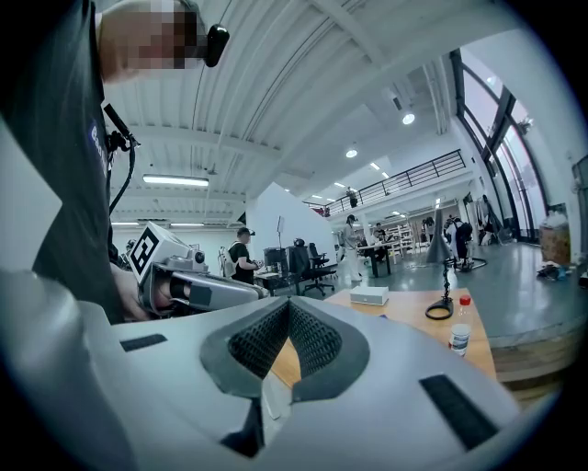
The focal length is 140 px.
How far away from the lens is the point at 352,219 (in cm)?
320.7

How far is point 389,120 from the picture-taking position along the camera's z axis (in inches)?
118.61

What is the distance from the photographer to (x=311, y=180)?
5.245 metres

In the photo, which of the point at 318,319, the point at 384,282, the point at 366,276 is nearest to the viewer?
the point at 318,319

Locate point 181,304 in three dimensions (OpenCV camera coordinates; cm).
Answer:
(-12.6, 8.3, 12.1)

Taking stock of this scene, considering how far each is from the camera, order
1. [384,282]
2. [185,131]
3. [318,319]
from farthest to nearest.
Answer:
[384,282] → [185,131] → [318,319]

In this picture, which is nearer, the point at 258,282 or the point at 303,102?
the point at 303,102

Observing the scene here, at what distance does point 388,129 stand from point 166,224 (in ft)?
25.779

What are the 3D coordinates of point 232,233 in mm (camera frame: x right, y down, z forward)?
(-2181, 62, 4824)

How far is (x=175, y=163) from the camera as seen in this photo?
193.1 centimetres

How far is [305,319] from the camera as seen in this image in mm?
82

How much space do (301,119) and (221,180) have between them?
2164 millimetres

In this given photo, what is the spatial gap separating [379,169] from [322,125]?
4.800 metres

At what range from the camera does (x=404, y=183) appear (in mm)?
4272

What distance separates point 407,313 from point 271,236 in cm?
335.7

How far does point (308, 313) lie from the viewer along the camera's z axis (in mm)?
81

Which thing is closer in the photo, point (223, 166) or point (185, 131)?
point (185, 131)

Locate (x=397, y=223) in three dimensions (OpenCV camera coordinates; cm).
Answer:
(423.8, -34.1, 486.7)

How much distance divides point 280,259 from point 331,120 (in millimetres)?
3090

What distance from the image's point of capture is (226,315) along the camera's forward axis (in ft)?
0.230

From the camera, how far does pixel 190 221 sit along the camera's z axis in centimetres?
410.5

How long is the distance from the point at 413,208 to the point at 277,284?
5856mm

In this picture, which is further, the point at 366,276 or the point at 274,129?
the point at 366,276
